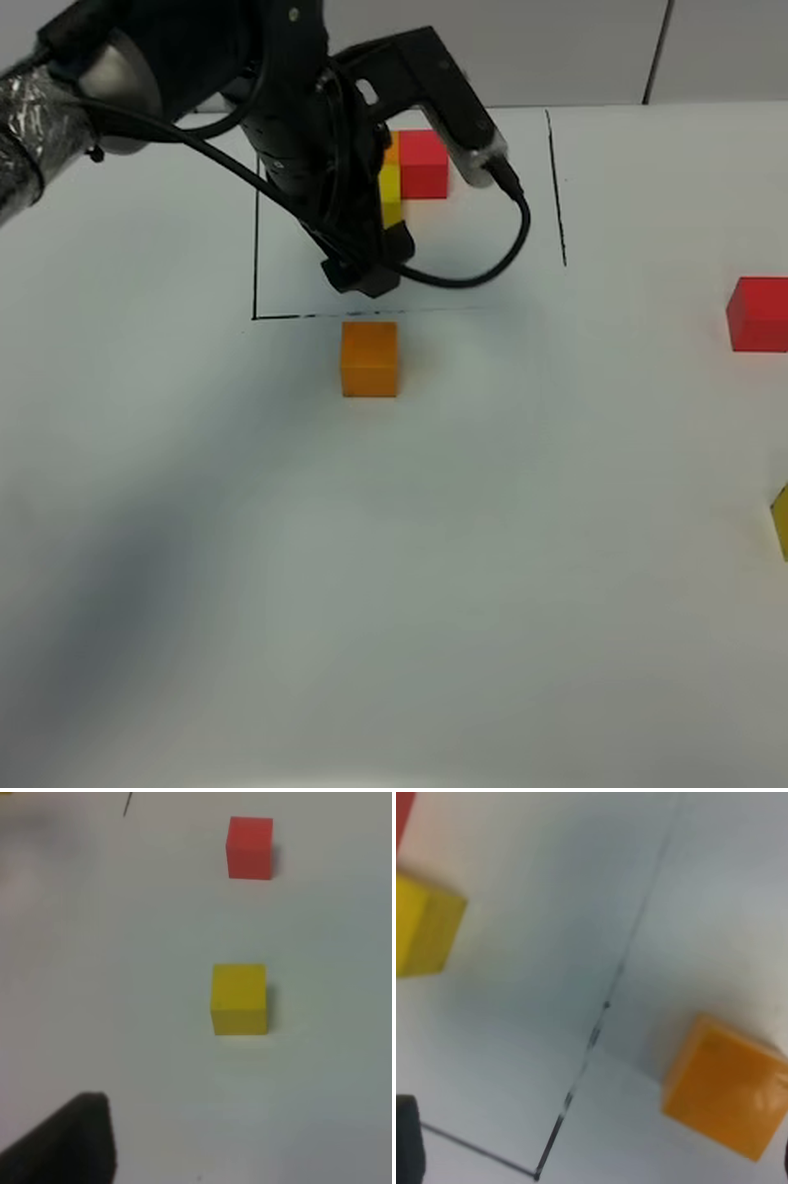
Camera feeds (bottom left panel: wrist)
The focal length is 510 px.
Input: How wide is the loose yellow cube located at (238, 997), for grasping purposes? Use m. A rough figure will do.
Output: 0.04 m
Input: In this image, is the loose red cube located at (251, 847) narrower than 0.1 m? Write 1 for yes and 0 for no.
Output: 1
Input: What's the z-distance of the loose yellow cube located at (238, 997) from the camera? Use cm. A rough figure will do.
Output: 35 cm
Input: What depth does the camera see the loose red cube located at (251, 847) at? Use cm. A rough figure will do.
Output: 45 cm
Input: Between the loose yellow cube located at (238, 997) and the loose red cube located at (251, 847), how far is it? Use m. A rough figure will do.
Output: 0.16 m
